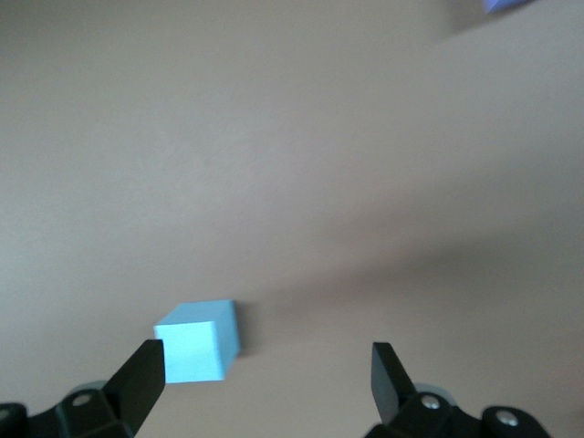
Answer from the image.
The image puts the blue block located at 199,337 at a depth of 0.32 m.
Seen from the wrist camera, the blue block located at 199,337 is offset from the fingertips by 0.08 m to the left.
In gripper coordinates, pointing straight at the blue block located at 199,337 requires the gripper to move down.
